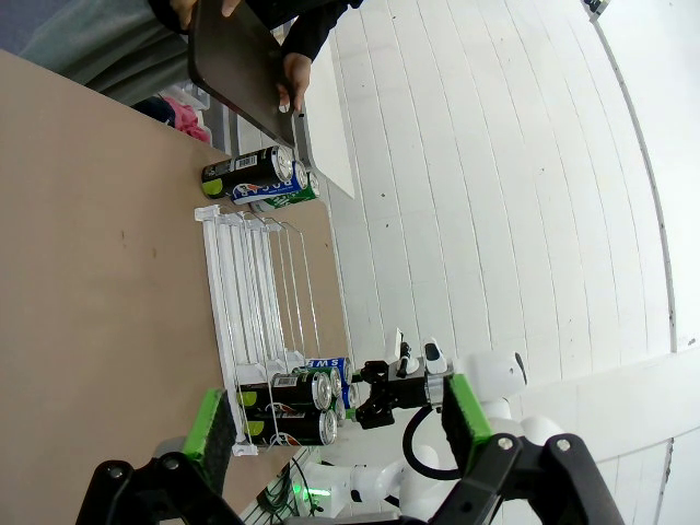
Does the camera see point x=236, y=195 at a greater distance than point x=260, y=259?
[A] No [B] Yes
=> [A]
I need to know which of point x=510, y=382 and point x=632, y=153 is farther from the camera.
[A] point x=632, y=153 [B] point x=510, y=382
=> [A]
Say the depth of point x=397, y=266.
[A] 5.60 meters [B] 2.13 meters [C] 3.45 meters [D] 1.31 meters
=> [B]
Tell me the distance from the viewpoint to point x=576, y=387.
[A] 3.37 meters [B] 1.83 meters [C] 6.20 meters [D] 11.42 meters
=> [B]
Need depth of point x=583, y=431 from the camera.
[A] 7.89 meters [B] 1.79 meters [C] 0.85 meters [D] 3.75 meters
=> [B]
